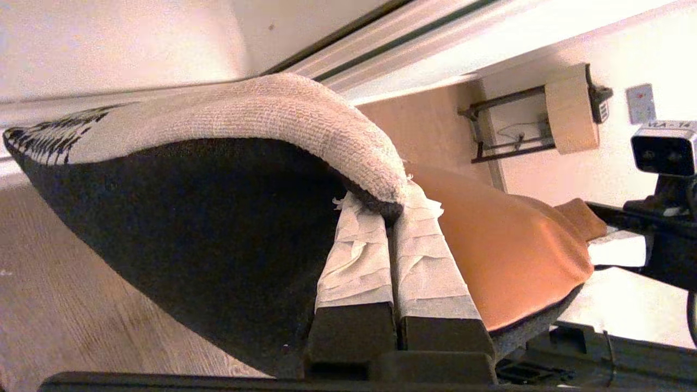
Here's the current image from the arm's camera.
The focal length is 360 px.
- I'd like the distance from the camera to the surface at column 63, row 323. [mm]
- 479 mm
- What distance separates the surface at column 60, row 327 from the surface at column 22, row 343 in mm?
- 39 mm
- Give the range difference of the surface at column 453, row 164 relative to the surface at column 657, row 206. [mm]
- 1468 mm
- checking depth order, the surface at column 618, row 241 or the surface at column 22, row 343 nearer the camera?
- the surface at column 618, row 241
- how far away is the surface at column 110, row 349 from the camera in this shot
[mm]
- 517 mm
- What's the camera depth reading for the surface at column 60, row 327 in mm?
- 476 mm
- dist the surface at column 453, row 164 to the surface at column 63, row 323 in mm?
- 1602 mm
